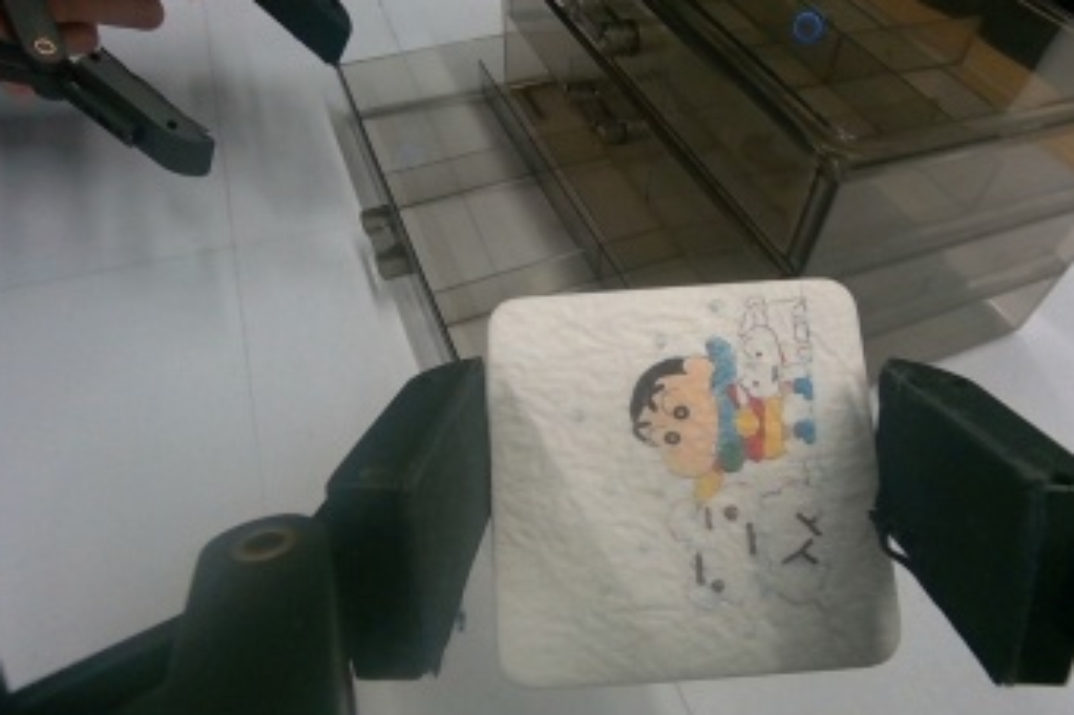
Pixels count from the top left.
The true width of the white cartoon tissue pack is 47 millimetres.
